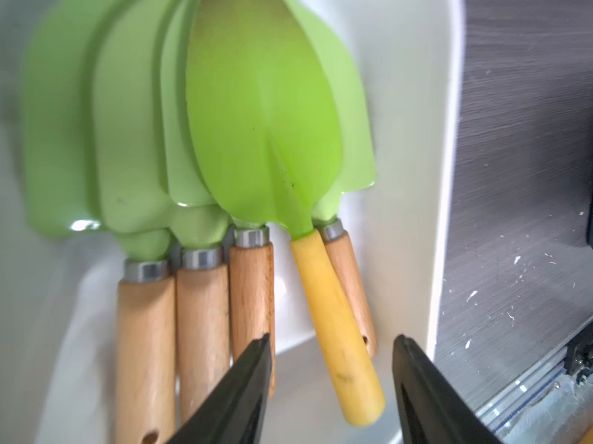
Are my fingertips within 4.8 inches of the lime-green blade at (265, 130)? (yes/no)
yes

